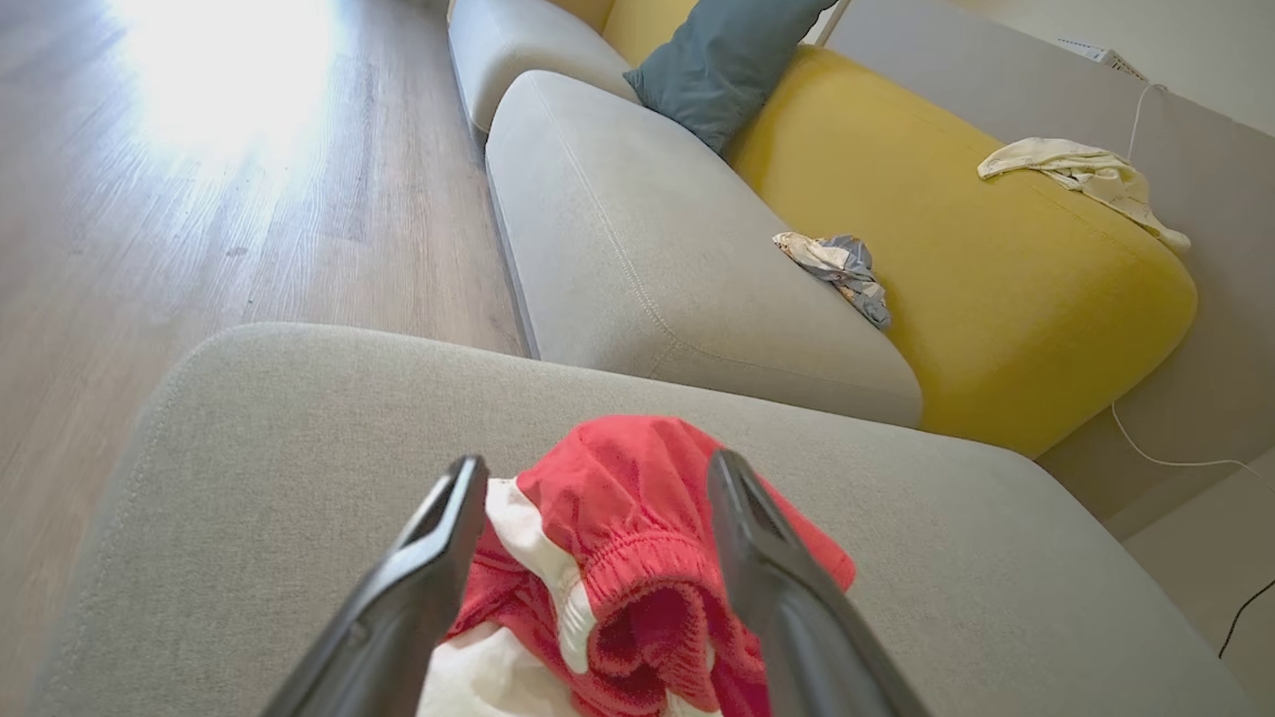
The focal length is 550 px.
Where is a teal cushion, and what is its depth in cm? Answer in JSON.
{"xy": [704, 82], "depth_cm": 132.6}
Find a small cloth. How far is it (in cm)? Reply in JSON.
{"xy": [837, 260], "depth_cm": 91.6}
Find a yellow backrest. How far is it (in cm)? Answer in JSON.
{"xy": [1043, 299], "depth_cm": 75.9}
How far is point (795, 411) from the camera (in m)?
0.58
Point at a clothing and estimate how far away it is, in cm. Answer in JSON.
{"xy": [1078, 165], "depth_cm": 82.7}
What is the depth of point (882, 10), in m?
1.33
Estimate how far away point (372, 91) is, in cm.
168.7
